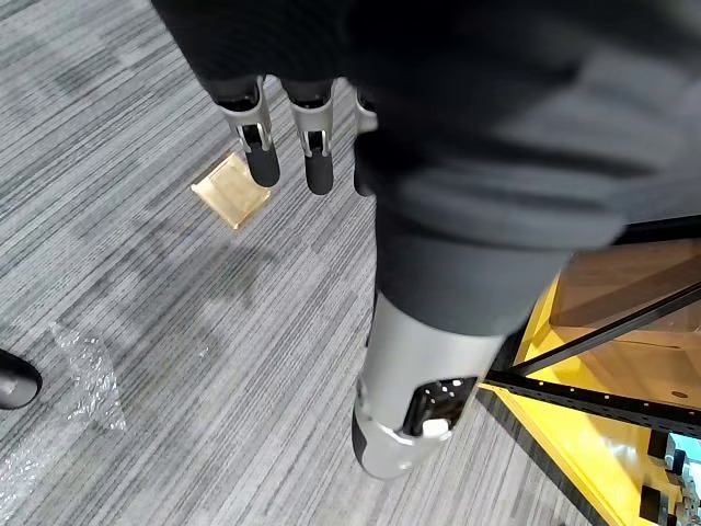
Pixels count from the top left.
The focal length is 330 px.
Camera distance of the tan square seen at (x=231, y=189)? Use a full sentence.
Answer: The depth of the tan square seen at (x=231, y=189) is 65.7 cm.
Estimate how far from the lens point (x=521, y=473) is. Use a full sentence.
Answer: The depth at point (x=521, y=473) is 96.1 cm.
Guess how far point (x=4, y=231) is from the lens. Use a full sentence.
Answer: The estimated depth of point (x=4, y=231) from the camera is 49.0 cm.
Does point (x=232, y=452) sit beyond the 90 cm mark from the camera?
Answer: no
